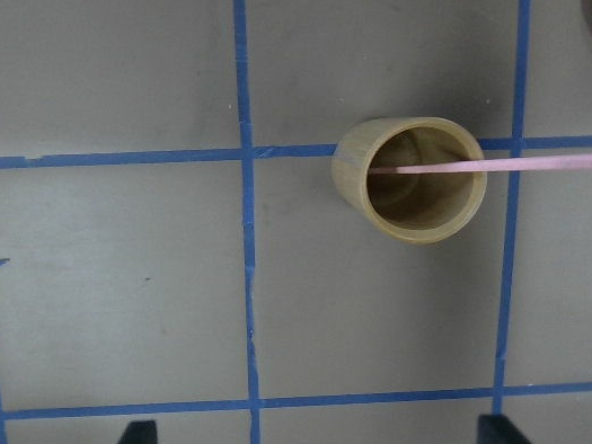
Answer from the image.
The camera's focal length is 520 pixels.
what is distance between pixel <447, 15> and the holder at <408, 212>
17.3 centimeters
What's the 3D distance pixel <280, 203> to pixel <213, 385>?
18.9 centimeters
The holder at <408, 212> vs pixel <213, 385>: is the first one farther from the camera?
nope
Is distance camera to pixel <424, 60> smaller than 70 centimeters?
yep
depth of pixel <255, 10>
43.6 centimeters
Quick one: depth of pixel <280, 203>?
46.7 centimeters
I'd like the distance from the camera to pixel <584, 18>.
45.5 centimeters
